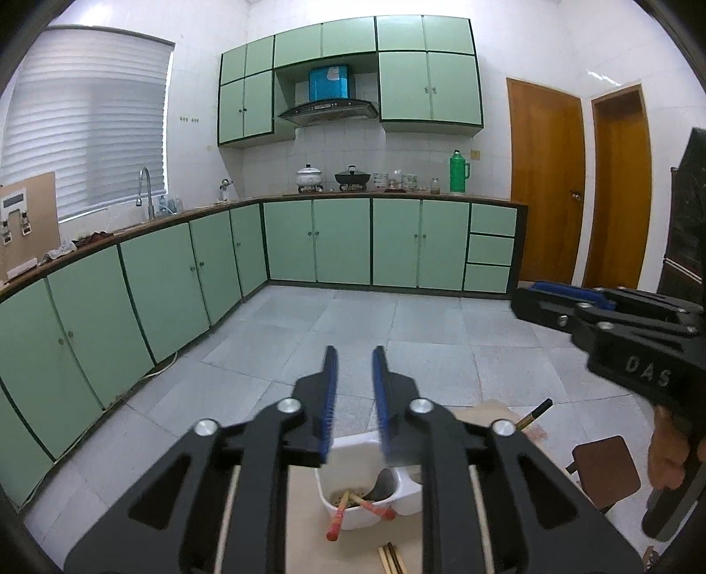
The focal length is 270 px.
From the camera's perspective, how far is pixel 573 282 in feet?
7.380

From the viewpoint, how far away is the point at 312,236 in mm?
2167

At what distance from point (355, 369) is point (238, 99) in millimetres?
2511

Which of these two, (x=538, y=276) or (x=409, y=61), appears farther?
(x=538, y=276)

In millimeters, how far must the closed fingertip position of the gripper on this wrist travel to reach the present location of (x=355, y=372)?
1214

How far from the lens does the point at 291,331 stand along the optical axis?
1654 millimetres

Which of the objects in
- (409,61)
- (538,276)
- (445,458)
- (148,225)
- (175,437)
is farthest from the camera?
(538,276)

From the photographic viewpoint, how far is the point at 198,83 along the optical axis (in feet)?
5.288

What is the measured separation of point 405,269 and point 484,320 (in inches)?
28.55

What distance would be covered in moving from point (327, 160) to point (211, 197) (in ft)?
3.830

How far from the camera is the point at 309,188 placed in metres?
2.228

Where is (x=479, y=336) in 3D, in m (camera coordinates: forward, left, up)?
(1.532, -0.771, -0.292)

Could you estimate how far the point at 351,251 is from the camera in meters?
2.140

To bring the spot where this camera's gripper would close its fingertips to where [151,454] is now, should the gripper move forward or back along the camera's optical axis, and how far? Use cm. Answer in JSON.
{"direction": "forward", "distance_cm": 56.7}

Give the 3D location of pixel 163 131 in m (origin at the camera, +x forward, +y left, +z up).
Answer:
(1.453, 1.507, 1.236)

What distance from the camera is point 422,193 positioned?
1.859m

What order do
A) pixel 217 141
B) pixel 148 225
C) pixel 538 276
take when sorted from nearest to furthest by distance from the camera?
1. pixel 148 225
2. pixel 217 141
3. pixel 538 276

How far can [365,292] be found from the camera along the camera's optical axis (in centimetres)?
218.9

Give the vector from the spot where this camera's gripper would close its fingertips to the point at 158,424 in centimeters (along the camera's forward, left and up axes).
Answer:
(71.7, 86.9, -56.4)

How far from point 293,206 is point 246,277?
0.688 meters

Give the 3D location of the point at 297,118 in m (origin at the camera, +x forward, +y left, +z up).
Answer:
(1.983, 0.499, 1.487)

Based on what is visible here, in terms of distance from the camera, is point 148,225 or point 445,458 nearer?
point 445,458

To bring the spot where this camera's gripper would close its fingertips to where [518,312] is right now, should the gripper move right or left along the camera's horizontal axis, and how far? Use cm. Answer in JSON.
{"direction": "right", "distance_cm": 8.4}

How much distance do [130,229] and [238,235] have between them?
93.9cm

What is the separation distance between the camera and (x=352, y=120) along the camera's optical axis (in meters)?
2.209

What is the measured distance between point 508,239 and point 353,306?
1.288 metres
